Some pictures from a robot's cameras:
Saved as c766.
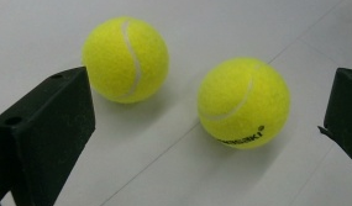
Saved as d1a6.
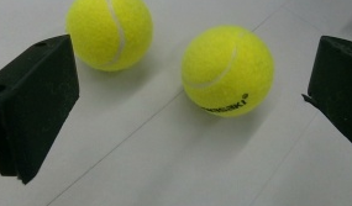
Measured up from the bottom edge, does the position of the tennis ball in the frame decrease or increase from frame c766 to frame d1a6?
Increase.
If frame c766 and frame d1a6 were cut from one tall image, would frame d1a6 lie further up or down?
Down.
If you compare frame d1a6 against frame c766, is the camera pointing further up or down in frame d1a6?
Down.
